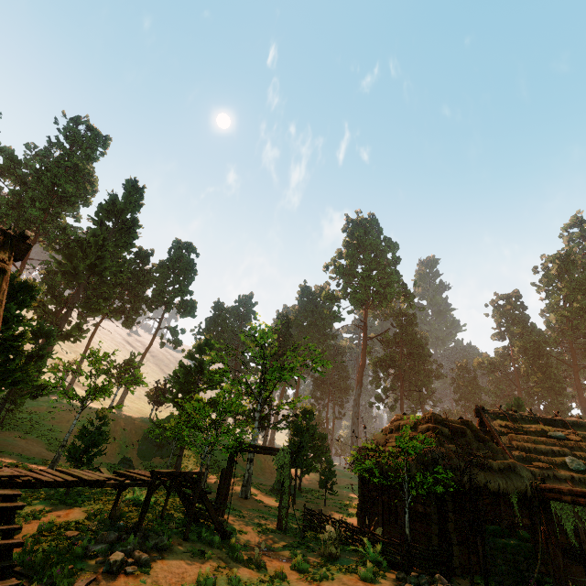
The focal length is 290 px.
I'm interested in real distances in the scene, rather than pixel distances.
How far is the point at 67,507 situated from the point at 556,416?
28908 mm

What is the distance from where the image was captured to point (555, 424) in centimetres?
1995

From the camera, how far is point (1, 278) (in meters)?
6.67

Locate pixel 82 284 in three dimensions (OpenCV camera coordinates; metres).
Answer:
(-28.33, -1.17, 39.50)

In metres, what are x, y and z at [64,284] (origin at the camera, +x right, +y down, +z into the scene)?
(-31.67, -1.21, 40.62)

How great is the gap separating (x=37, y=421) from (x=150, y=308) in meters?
21.3

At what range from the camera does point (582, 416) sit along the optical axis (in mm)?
51000

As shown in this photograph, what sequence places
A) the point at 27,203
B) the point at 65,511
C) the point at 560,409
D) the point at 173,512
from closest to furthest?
the point at 65,511, the point at 173,512, the point at 27,203, the point at 560,409

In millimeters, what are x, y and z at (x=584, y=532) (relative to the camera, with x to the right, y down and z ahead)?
(14626, 12009, 14695)

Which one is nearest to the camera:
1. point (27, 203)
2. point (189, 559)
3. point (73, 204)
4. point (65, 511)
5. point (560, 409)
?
point (189, 559)

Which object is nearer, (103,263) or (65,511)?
(65,511)

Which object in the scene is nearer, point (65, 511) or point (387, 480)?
point (65, 511)

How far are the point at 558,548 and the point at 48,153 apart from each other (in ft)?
186

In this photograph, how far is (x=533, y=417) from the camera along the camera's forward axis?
20375 millimetres

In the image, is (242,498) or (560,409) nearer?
(242,498)

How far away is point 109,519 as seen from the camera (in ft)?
31.6

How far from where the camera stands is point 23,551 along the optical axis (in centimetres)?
726

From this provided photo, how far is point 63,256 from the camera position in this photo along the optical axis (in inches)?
1442

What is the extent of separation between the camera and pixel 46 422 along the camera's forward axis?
27.4 m

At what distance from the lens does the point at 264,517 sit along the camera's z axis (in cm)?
1644

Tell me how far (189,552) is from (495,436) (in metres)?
19.1

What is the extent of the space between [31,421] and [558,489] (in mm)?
36951

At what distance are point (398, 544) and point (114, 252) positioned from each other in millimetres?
48613
